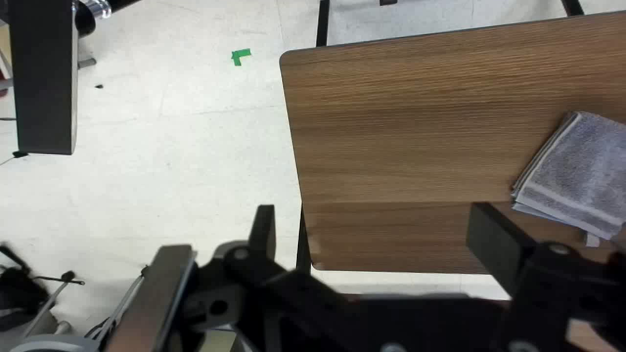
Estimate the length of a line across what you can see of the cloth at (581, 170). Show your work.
Actual size: about 18.4 cm
Opposite edges: (562, 223), (601, 116)
Size in the image = sqrt((601 - 562)^2 + (223 - 116)^2) = 114 px
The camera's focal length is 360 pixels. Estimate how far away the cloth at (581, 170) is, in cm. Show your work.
Distance = focal length * actual size / size in the image = 360 * 18.4 / 114 = 58.1 cm
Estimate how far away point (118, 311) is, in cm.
193.2
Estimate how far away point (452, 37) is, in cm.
52.8
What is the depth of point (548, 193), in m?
0.596
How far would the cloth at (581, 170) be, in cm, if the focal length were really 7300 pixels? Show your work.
Distance = focal length * actual size / size in the image = 7300 * 18.4 / 114 = 1178.2 cm
